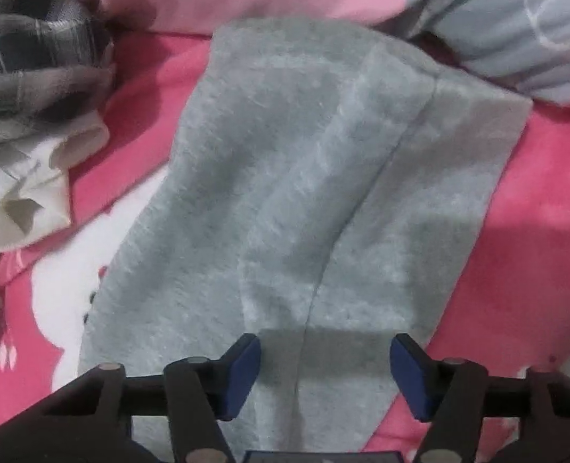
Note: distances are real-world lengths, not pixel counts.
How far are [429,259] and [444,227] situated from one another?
0.055ft

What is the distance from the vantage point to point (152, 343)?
171mm

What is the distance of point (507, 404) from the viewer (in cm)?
7.4

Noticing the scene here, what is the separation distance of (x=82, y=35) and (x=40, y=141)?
0.063 meters

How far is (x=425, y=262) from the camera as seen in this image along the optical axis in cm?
16.5

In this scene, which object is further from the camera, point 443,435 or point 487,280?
point 487,280

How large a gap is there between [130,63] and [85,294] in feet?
0.517

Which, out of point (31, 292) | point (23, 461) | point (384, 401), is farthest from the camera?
point (31, 292)

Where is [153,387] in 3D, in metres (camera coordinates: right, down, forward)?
(-0.031, 0.036, 0.084)

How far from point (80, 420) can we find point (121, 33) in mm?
269

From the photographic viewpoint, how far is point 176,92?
0.238 metres

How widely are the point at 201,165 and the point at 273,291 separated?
62 mm

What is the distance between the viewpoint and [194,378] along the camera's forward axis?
0.278 feet

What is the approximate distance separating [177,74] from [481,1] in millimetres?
184

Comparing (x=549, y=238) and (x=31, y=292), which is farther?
(x=31, y=292)

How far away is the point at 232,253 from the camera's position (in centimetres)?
17.3

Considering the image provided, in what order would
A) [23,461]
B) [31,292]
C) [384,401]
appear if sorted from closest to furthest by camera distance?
[23,461] → [384,401] → [31,292]

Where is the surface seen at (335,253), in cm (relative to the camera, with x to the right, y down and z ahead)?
(2.1, 0.9, 16.5)

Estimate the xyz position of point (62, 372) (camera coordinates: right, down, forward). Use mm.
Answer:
(-155, 93, 227)

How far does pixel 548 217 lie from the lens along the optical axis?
0.174 meters

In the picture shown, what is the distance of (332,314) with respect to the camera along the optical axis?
0.162 metres

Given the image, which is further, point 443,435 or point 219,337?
point 219,337

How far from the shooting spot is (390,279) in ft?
0.536
